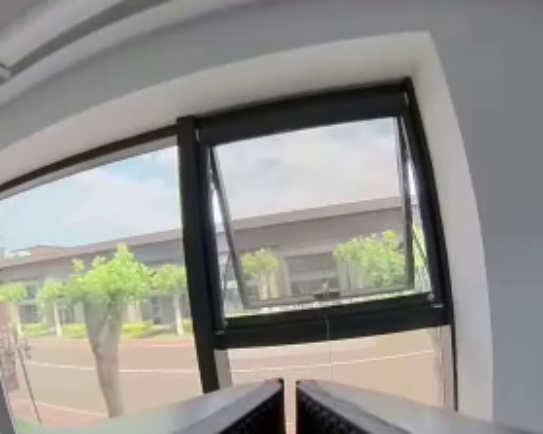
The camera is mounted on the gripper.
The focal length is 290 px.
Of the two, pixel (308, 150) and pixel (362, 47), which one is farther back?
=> pixel (308, 150)
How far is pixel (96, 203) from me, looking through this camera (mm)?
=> 1315 mm
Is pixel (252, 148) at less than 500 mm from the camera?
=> no
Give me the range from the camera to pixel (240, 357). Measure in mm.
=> 1097 mm
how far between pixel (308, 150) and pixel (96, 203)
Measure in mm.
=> 1023 mm
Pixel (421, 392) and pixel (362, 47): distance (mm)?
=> 1270 mm
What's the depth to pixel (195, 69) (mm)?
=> 890 mm
